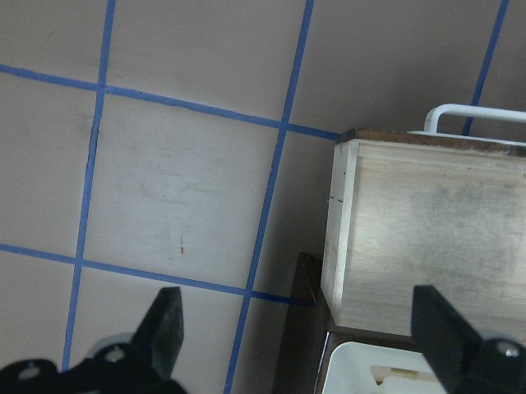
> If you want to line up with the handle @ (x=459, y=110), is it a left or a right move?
right
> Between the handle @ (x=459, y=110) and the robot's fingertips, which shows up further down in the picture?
the robot's fingertips
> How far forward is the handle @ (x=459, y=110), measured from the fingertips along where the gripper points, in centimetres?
~22.3 cm
